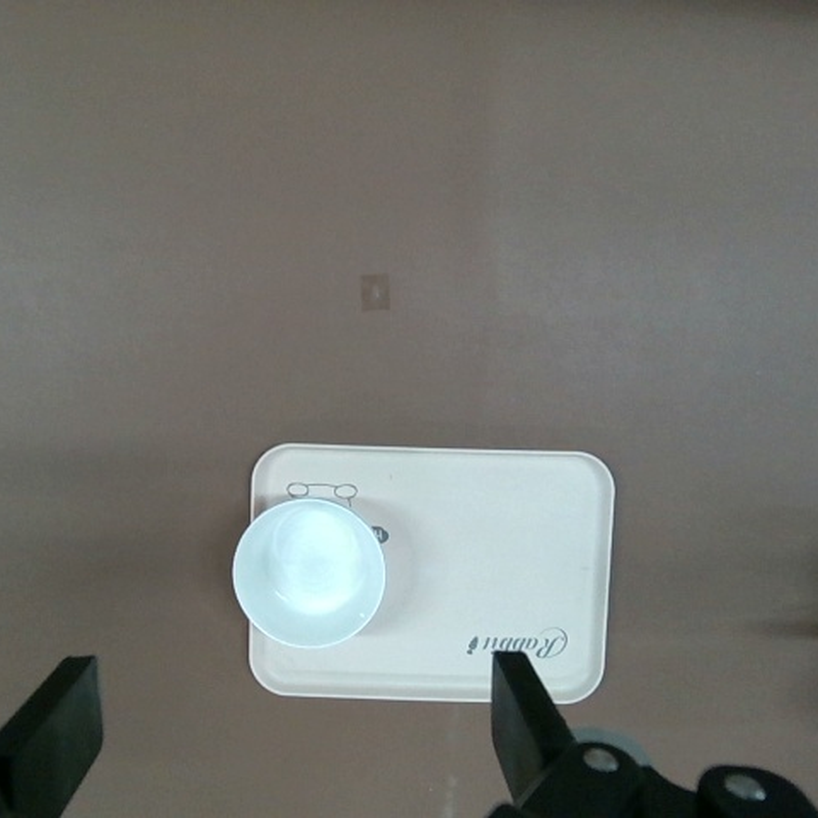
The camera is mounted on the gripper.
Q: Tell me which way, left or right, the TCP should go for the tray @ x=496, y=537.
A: right
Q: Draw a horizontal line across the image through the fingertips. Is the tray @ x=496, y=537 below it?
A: no
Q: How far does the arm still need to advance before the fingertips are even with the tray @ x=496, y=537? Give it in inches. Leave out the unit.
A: 15.6
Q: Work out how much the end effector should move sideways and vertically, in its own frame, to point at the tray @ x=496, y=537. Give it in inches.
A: right 5.6, down 3.0
